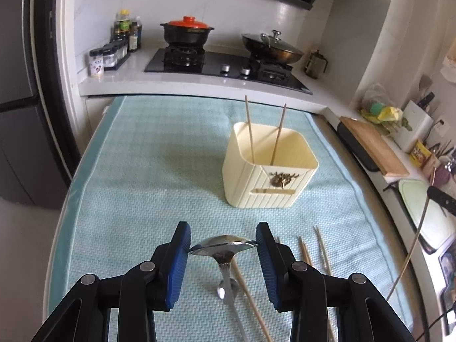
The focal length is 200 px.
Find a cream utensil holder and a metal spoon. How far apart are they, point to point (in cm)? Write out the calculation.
Cream utensil holder: pixel (268, 168), depth ~ 33.9 cm
Metal spoon: pixel (222, 244), depth ~ 10.8 cm
Difference in the image plane ~ 9.3 cm
Depth difference = 33.9 - 10.8 = 23.1 cm
Straight-line distance = sqrt(difference in the image plane**2 + depth difference**2) = sqrt(9.3**2 + 23.1**2) = 24.9 cm
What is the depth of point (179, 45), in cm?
77.8
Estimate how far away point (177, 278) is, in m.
0.08
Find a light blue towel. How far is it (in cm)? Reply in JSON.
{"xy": [144, 188], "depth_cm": 40.9}
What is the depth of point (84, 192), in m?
0.36
